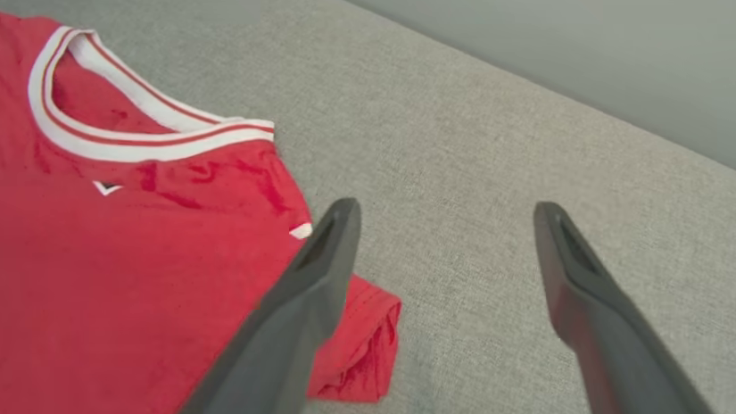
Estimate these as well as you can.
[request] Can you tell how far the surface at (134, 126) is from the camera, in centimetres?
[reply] 27.7 cm.
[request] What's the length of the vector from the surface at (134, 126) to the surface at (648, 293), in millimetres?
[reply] ~326 mm
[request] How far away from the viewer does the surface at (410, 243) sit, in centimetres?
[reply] It's 26.1 cm away.
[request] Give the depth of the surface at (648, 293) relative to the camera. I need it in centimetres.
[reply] 25.1 cm from the camera.
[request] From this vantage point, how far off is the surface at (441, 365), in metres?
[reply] Roughly 0.233 m.
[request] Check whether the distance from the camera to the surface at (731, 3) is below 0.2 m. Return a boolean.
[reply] False
